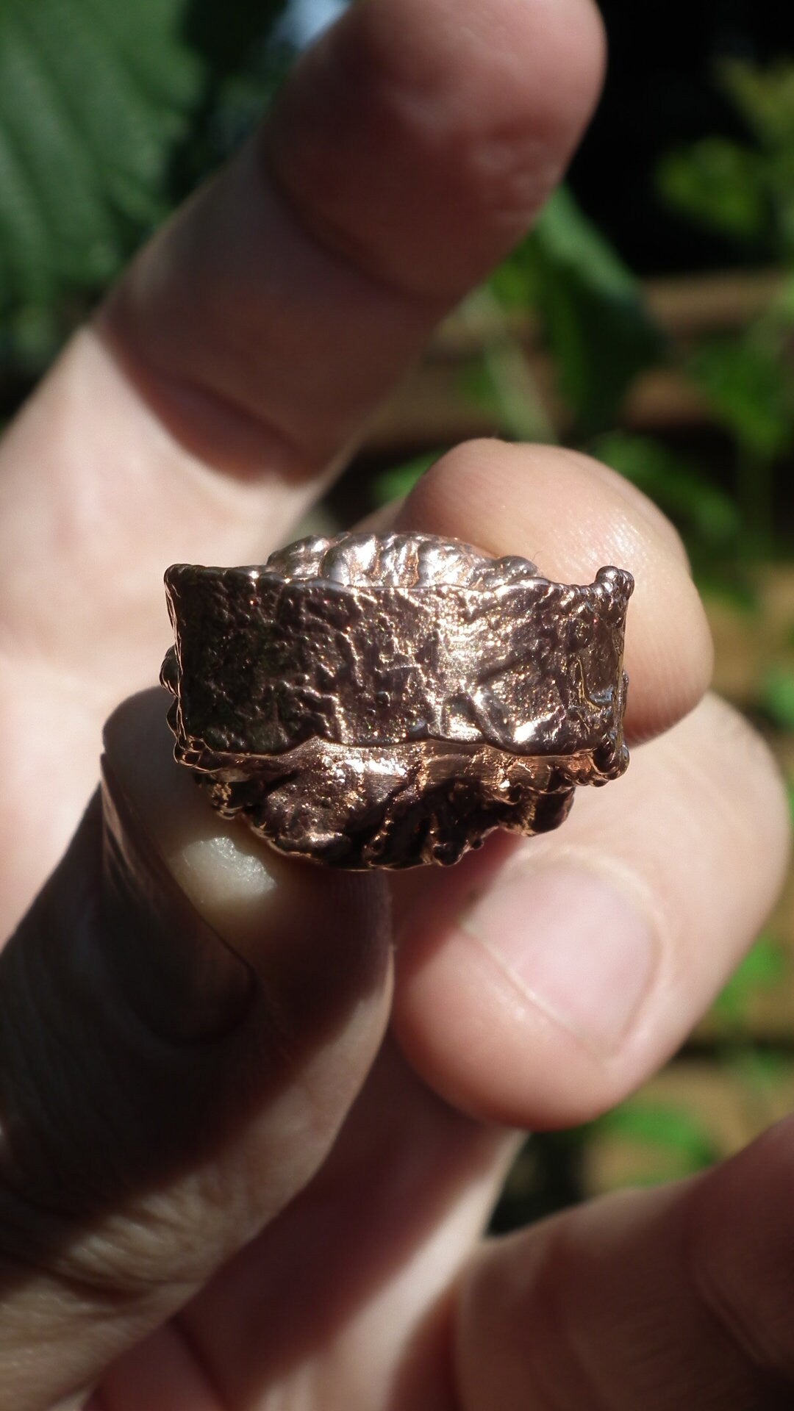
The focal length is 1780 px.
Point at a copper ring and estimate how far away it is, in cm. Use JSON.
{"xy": [395, 694], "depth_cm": 8.4}
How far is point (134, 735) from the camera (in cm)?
9.2
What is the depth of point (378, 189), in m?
0.124
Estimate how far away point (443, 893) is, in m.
0.118
